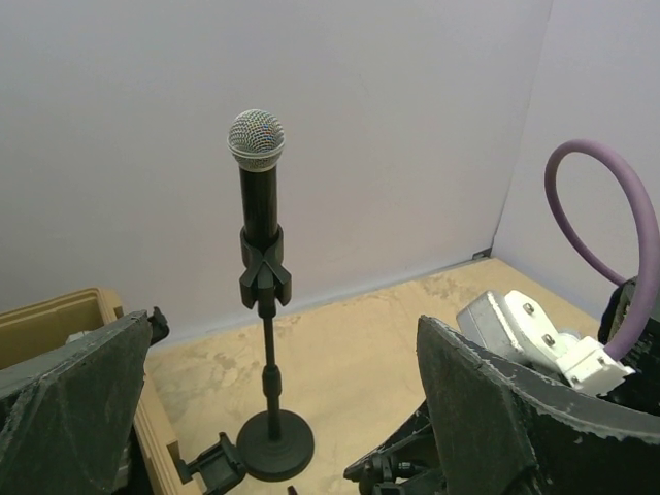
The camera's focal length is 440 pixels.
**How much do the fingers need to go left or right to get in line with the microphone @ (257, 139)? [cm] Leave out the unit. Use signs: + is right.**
-3.5

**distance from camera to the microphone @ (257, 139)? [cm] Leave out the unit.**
38.5

